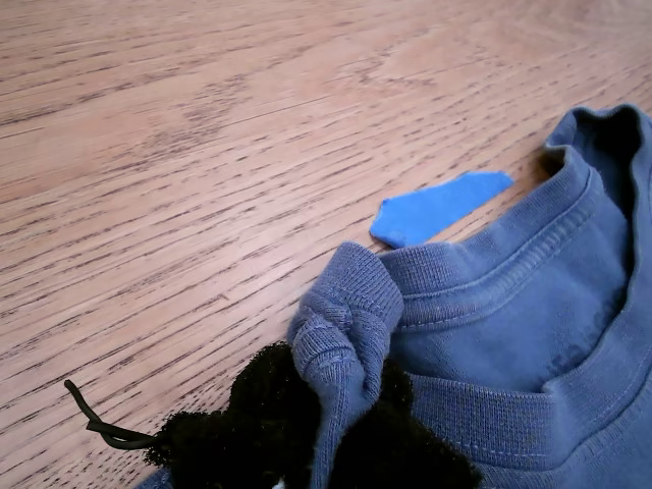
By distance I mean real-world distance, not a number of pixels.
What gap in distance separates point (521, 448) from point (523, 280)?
0.05 meters

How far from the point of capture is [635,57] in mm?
224

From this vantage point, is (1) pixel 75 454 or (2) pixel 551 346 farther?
(2) pixel 551 346

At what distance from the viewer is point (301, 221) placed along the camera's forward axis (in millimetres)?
115

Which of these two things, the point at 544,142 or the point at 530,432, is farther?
the point at 544,142

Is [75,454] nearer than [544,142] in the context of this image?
Yes

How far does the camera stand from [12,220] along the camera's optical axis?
9.7 cm

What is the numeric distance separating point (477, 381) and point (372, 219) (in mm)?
58

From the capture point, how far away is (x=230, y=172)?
0.12 metres

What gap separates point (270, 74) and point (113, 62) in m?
0.06

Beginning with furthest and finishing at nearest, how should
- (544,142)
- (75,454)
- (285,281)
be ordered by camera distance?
(544,142), (285,281), (75,454)

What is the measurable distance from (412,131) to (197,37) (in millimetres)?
98

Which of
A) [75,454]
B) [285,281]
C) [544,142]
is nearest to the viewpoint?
[75,454]

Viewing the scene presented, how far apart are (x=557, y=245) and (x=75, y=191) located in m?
0.15

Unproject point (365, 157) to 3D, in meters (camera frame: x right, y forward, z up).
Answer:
(0.014, 0.133, 0.032)

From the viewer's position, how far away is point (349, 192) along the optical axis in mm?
124

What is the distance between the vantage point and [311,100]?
143mm

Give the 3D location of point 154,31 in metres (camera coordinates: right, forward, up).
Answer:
(-0.071, 0.145, 0.087)

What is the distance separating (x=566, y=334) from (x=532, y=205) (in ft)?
0.15

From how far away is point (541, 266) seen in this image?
11.7 cm

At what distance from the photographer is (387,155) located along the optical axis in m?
0.14

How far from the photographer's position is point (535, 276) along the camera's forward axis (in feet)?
0.38

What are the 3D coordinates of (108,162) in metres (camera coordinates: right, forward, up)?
(-0.069, 0.112, 0.025)
